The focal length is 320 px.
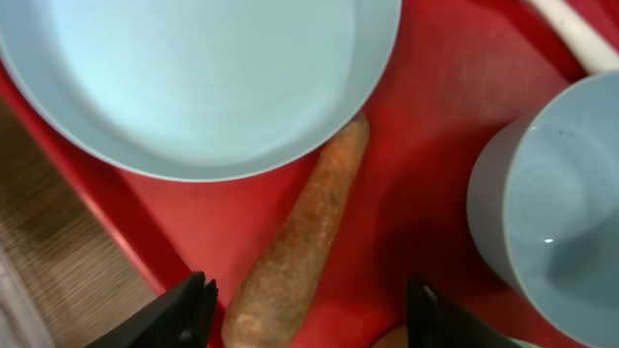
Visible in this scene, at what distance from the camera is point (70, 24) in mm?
152

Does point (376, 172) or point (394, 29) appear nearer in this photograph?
point (394, 29)

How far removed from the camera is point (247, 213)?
16.6cm

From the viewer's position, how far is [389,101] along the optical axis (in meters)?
0.172

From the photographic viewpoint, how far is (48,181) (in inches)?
6.27

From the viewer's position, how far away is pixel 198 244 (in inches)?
6.48

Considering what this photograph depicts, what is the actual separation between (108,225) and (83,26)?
9.7 centimetres

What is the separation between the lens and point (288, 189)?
0.168 meters

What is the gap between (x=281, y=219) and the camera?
168 millimetres

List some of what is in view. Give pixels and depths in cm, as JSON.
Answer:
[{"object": "red tray", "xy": [416, 125], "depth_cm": 17.4}, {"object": "plate", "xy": [190, 77], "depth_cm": 16.1}, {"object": "bowl", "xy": [553, 203], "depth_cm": 17.7}]

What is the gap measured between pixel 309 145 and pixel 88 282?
13.3 cm

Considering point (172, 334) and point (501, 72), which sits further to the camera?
point (501, 72)

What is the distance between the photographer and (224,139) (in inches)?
6.32

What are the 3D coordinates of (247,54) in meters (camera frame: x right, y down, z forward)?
(-0.032, -0.061, 0.163)

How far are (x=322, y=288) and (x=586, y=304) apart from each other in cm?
13.0

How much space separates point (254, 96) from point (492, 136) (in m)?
0.132

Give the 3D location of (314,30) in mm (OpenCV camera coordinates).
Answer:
(3, -74, 165)

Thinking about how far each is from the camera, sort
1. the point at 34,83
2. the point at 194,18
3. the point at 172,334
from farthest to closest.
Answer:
the point at 194,18
the point at 34,83
the point at 172,334
